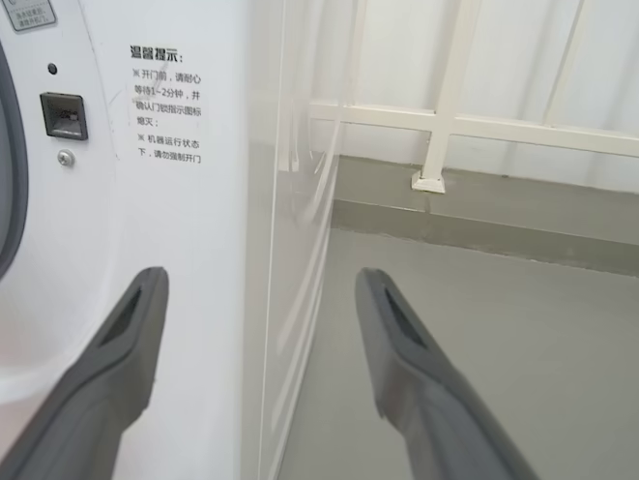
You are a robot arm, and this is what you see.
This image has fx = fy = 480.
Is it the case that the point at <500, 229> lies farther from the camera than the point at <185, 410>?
yes
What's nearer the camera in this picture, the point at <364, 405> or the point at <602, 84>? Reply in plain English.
The point at <364, 405>, I think.
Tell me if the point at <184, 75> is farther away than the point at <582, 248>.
no
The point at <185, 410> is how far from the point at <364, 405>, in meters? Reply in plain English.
Just about 0.418m.
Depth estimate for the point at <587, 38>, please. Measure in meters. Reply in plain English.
The camera is 0.947m from the point at <587, 38>.
